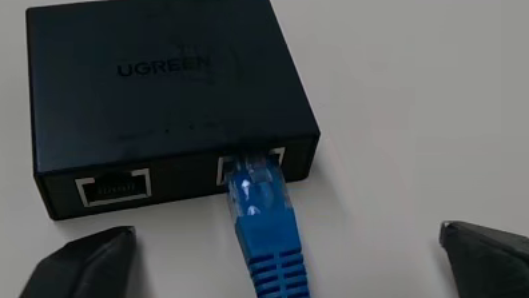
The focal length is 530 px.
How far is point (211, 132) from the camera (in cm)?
10.5
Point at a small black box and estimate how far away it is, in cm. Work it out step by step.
Pixel: (156, 87)
Edges: (33, 114), (303, 88)
Size in the image = sqrt((303 - 33)^2 + (114 - 88)^2) = 271 px
Real size: about 5.6 cm
Depth = focal length * real size / size in the image = 530 * 5.6 / 271 = 11.0 cm
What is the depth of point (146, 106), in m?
0.107
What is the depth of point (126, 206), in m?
0.115
